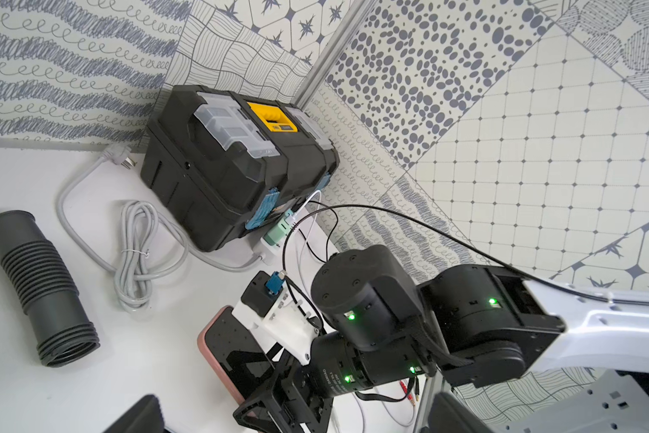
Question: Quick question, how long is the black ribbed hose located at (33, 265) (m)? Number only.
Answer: 0.166

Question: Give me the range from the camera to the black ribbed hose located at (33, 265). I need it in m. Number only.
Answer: 0.291

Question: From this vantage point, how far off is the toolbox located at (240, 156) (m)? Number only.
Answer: 0.406

